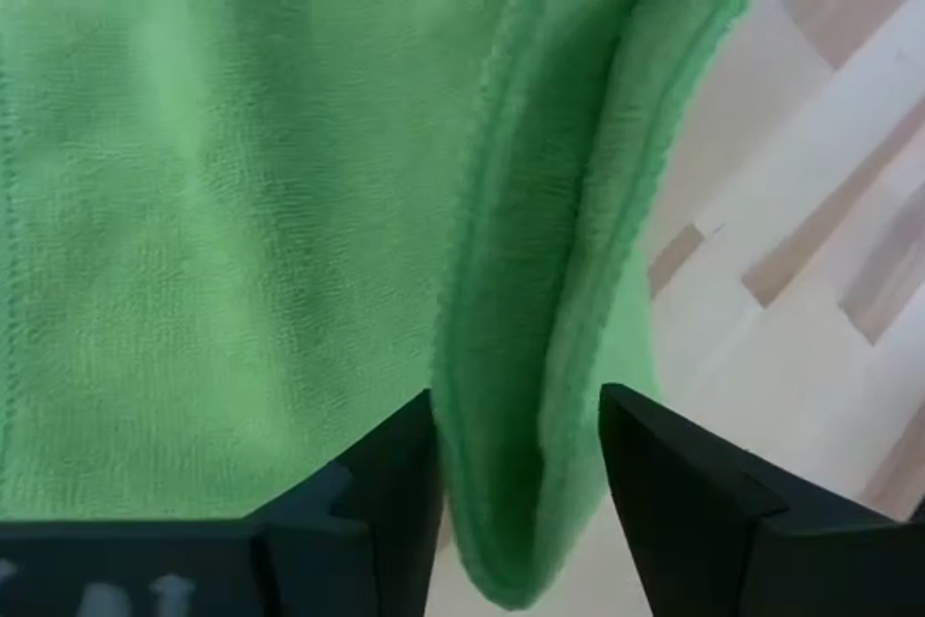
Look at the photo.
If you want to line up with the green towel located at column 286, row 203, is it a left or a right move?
left
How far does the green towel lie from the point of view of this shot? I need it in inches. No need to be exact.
6 inches
